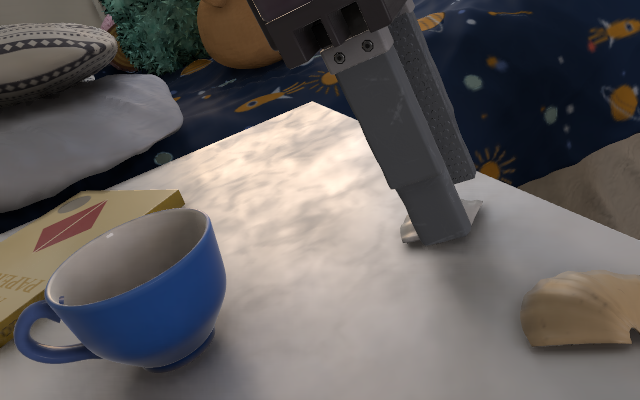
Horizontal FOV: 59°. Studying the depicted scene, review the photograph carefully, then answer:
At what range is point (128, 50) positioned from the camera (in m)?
1.197

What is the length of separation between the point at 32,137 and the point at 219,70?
0.475 m

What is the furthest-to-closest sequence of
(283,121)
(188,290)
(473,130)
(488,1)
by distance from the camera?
(488,1) > (473,130) > (283,121) > (188,290)

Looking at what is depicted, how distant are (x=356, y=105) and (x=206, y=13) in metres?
0.819

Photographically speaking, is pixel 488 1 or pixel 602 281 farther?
pixel 488 1

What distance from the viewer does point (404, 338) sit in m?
0.236

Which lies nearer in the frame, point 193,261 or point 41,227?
point 193,261

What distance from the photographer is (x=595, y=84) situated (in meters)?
0.930

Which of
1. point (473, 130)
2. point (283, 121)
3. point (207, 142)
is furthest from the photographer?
point (473, 130)

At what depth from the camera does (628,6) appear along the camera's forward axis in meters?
0.938

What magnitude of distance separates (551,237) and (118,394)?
0.704 ft

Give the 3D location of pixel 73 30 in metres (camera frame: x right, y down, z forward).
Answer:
(-0.350, -0.241, 0.803)

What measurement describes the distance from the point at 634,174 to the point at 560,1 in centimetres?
36.9

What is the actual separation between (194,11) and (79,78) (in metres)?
0.370

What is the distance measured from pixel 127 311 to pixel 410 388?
115 mm

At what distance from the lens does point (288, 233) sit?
0.351 m

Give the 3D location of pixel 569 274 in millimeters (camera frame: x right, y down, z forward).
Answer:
(101, 30, 229)

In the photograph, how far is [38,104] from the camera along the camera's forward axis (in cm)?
81.2

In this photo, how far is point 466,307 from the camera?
0.241m

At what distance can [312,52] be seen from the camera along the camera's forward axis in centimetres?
22.9

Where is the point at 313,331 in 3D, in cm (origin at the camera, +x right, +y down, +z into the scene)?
(-0.3, 6.0, 25.8)

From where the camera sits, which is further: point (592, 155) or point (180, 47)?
point (180, 47)

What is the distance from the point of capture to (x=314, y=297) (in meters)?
0.282
